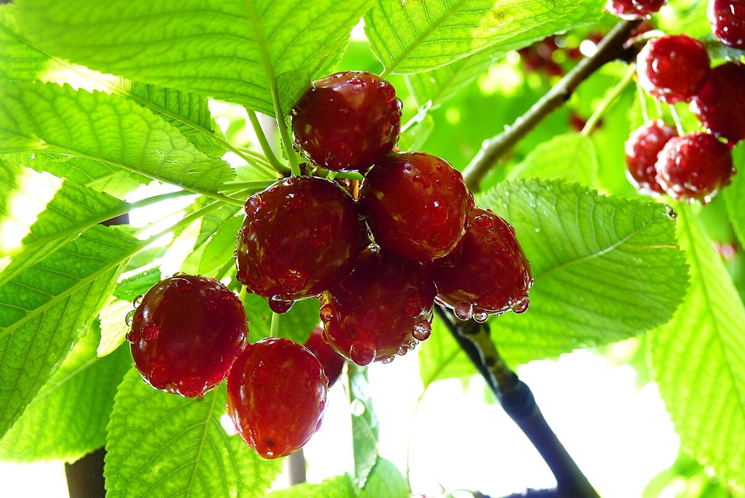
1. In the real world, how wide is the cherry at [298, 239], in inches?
0.9 inches.
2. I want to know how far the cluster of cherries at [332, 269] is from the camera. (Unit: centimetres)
18.6 centimetres.
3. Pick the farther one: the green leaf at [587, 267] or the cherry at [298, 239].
The green leaf.
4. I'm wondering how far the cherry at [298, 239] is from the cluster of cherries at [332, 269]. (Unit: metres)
0.008 metres.
